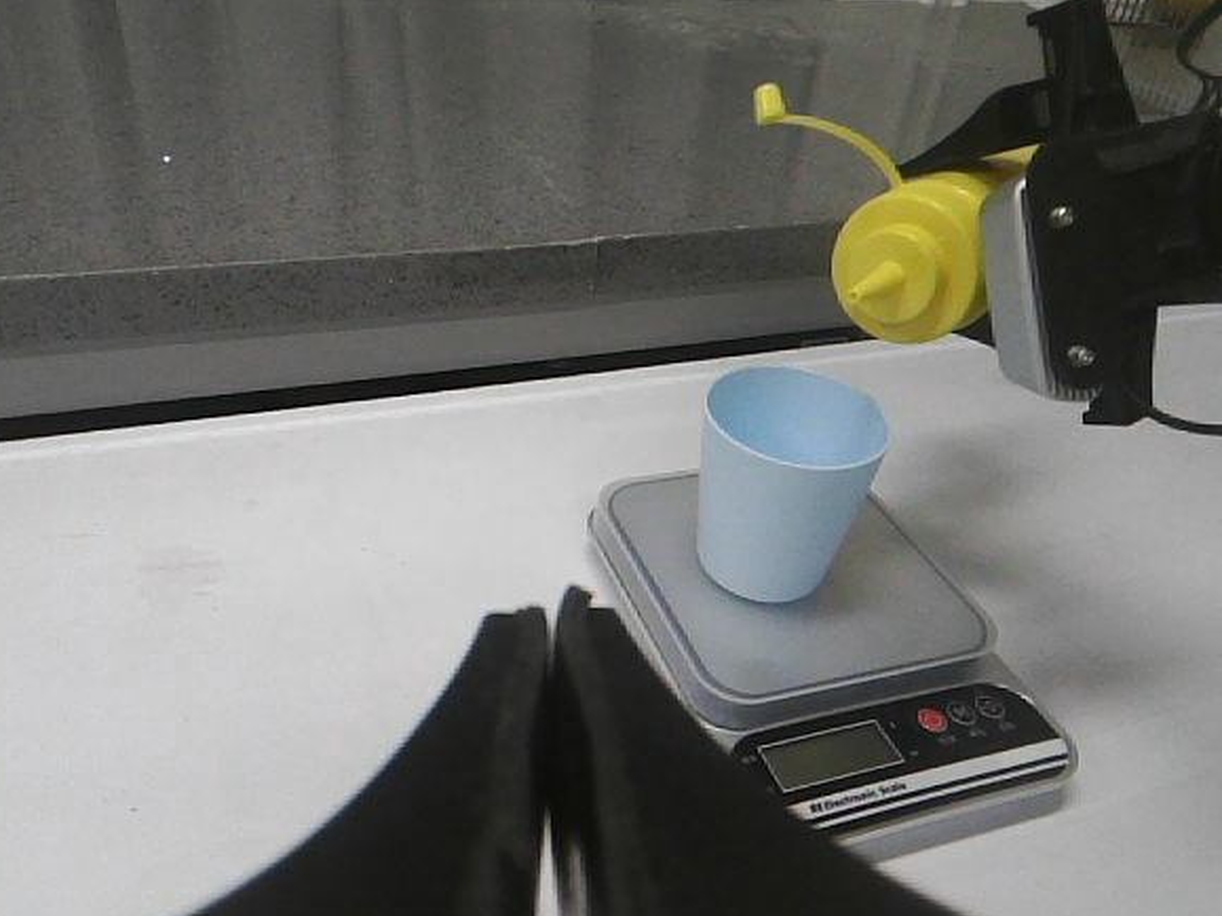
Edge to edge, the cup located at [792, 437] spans 68 mm.
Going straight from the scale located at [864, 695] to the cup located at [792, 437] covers 111 mm.
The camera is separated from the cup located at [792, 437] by 453 mm.
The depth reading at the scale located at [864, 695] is 424 mm.
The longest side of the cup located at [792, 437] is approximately 98 mm.
